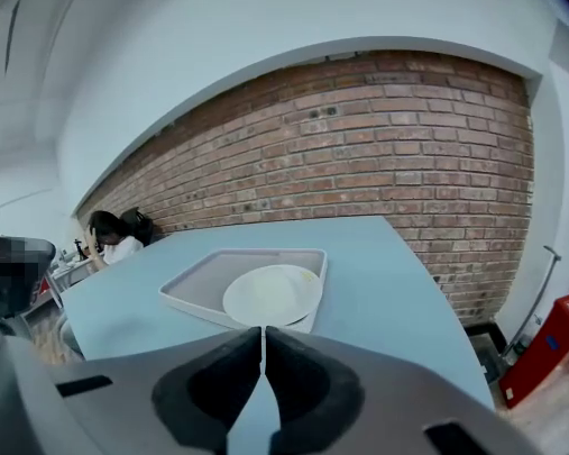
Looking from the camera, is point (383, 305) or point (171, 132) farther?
point (171, 132)

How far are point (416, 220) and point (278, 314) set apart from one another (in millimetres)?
741

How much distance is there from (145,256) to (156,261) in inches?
5.93

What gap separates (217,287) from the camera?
31.3cm

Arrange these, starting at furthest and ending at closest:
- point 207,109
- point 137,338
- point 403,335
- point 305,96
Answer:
point 207,109, point 305,96, point 137,338, point 403,335

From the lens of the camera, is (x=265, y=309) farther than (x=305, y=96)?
No

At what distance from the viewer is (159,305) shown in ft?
1.003

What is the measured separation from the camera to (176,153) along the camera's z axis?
0.888 metres

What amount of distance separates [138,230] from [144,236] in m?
0.061

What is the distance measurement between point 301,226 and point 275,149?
365 millimetres

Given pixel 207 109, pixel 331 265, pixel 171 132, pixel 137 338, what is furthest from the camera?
pixel 171 132

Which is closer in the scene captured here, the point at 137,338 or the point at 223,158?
the point at 137,338

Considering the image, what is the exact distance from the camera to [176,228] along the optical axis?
3.527ft

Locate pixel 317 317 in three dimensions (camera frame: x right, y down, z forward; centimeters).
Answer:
(5.3, 13.8, 24.2)

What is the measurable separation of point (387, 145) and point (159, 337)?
35.92 inches

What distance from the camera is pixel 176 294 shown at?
11.61 inches

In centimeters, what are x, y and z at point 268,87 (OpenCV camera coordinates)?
(-5.5, -63.6, 65.6)

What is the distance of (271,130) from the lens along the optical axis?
2.364ft

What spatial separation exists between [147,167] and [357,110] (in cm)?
134.5

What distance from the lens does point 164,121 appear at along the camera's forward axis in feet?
2.452

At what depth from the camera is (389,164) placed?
629 millimetres

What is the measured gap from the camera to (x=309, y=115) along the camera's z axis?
0.659m

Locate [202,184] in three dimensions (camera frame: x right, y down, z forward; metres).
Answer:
(-0.468, -0.255, 0.904)
